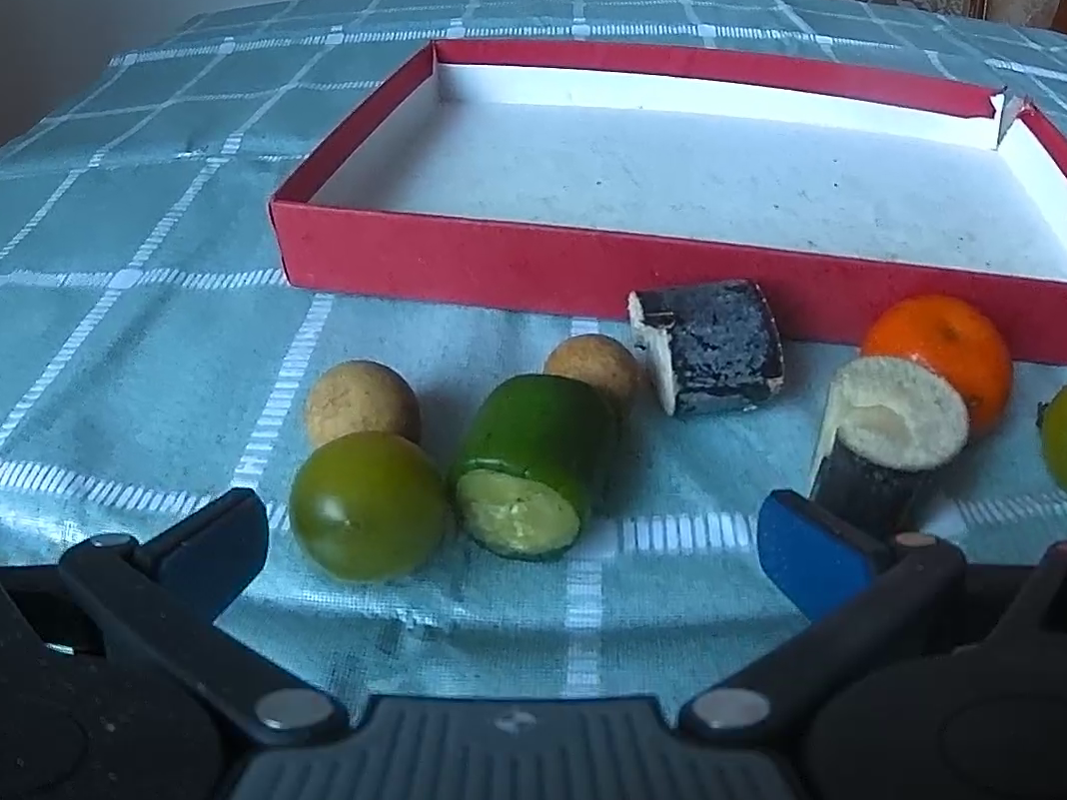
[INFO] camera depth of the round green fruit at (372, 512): 14.3 cm.
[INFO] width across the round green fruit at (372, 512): 3.3 cm.
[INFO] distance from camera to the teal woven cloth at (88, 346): 23.2 cm.
